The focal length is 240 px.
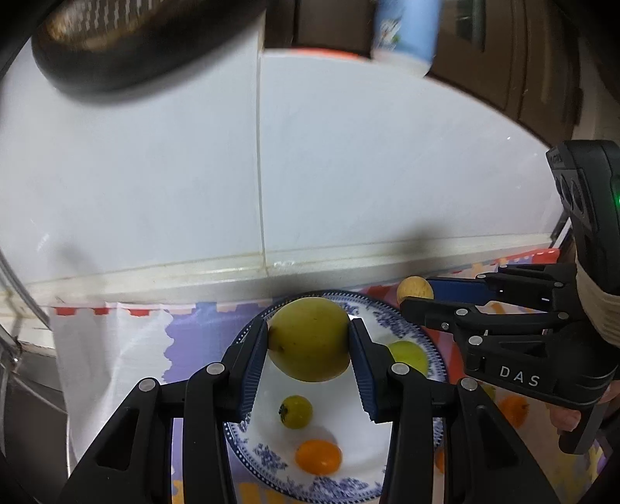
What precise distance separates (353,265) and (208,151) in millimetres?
182

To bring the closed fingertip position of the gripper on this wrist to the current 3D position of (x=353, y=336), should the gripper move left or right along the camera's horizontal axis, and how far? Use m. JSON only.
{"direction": "right", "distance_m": 0.020}

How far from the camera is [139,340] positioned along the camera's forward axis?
0.664 feet

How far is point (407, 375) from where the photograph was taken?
6.7 cm

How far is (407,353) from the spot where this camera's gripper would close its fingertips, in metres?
0.102

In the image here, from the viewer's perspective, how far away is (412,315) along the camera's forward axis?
13.6 cm

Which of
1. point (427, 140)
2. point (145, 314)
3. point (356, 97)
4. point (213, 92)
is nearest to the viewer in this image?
point (213, 92)

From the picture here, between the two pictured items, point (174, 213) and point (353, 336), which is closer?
point (353, 336)

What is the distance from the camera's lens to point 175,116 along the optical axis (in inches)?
5.00

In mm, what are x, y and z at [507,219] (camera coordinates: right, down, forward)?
(333, -73, 286)

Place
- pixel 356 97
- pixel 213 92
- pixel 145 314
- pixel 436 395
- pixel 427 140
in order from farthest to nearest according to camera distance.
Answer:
pixel 145 314 > pixel 427 140 > pixel 356 97 > pixel 213 92 > pixel 436 395

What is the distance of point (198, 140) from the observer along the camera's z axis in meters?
0.145

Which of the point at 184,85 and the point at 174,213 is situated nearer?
the point at 184,85

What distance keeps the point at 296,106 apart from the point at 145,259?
0.200 meters

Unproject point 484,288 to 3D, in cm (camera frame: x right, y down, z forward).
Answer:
(12.0, 1.7, 12.9)

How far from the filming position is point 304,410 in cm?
15.7

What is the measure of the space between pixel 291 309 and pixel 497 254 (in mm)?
396

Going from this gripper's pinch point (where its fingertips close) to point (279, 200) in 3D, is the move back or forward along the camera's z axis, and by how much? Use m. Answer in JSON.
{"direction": "forward", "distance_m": 0.068}

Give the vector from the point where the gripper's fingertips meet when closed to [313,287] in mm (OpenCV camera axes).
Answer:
(7, -9, 129)

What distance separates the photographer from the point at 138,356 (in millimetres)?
192

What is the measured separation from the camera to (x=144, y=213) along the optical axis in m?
0.171

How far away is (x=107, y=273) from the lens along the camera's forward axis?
7.86 inches

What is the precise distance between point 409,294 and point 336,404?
0.115 meters

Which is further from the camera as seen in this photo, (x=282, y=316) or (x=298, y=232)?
(x=298, y=232)

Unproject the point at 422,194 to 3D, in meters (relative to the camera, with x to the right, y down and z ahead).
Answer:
(0.121, -0.073, 0.223)

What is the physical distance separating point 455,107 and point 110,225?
0.346 metres

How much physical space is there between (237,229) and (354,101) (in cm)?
14.8
